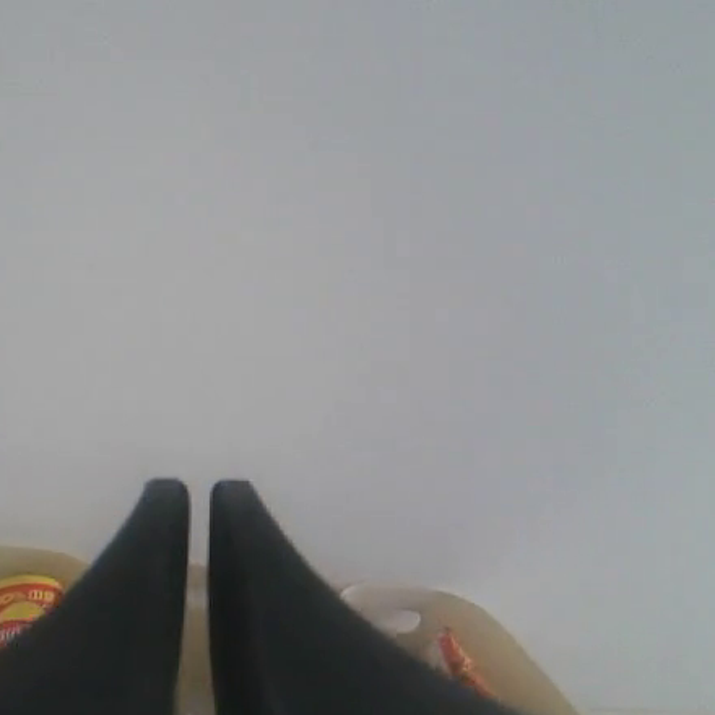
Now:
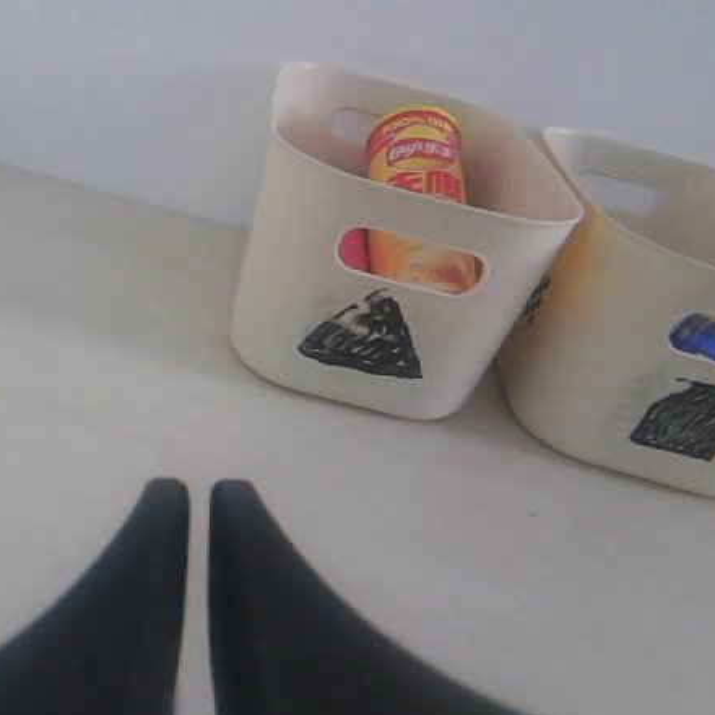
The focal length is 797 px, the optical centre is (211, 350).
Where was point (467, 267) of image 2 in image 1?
out of view
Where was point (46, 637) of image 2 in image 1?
on the gripper
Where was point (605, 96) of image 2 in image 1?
hidden
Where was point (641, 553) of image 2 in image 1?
out of view
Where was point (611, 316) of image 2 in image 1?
out of view
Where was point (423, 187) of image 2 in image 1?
hidden
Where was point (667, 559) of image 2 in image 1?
out of view
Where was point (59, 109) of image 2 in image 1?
out of view
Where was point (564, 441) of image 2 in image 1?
out of view
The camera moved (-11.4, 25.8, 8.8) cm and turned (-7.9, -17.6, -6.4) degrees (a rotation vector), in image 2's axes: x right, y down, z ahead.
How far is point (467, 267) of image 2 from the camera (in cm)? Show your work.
In image 1: out of view, so can't triangulate
Depth by eye ≈ 44.0 cm
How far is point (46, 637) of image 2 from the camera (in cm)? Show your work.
In image 1: it moves with the camera, so can't triangulate
Depth by eye ≈ 7.1 cm
